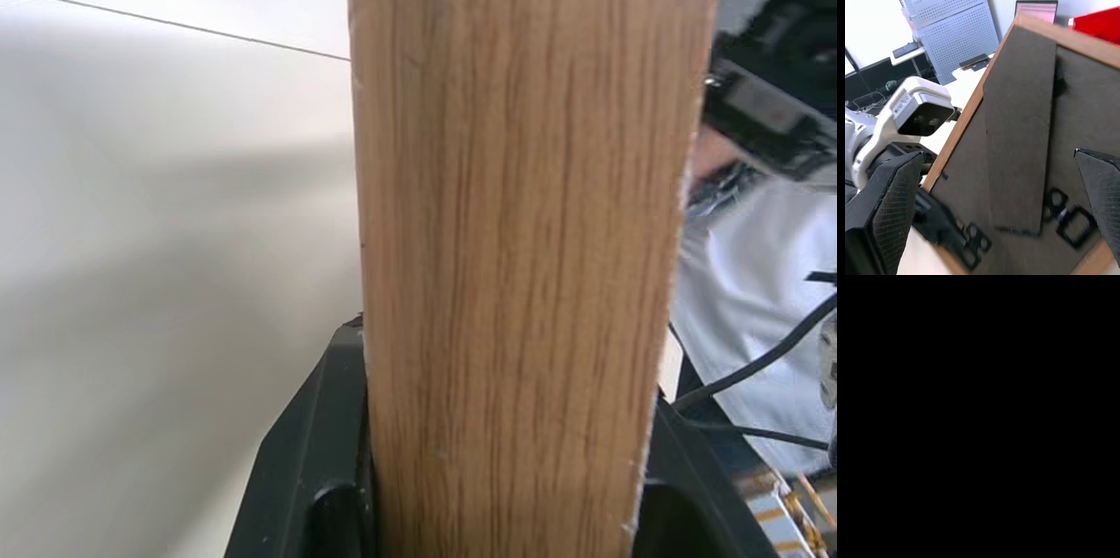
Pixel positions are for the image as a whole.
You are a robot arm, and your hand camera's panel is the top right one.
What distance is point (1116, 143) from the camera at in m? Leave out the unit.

0.127

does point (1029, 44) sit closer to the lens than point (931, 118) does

yes

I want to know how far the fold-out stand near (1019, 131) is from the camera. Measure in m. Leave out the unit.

0.162

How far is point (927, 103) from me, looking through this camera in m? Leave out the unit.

0.175

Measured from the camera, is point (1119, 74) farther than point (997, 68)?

no

